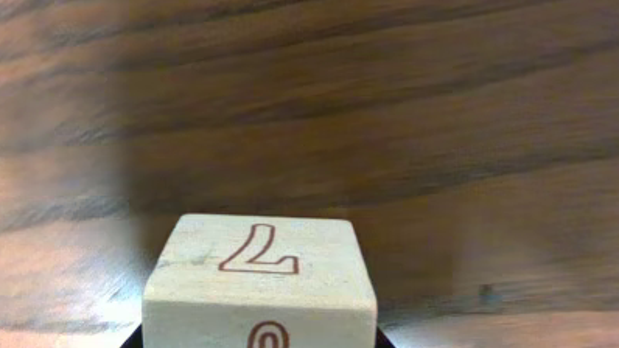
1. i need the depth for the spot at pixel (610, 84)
8.8 cm
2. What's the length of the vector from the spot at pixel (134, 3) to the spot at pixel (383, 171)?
5.1 cm
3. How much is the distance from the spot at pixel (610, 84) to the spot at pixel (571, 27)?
1.2 cm
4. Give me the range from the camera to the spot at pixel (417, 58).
8.6 cm
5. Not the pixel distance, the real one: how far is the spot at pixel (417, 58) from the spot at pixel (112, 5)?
5.2 cm
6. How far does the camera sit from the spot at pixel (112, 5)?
8.2 cm
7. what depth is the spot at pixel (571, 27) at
8.5 cm
